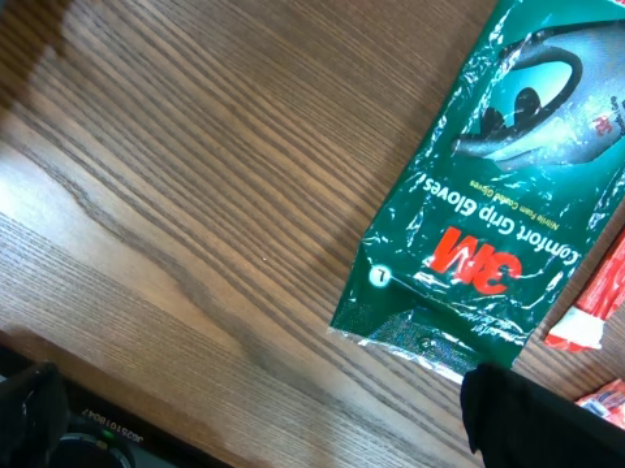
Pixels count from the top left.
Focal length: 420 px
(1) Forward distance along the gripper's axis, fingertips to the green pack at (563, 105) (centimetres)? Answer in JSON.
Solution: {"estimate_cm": 17.4}
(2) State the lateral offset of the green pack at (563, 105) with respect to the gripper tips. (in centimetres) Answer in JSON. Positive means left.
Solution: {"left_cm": -16.6}
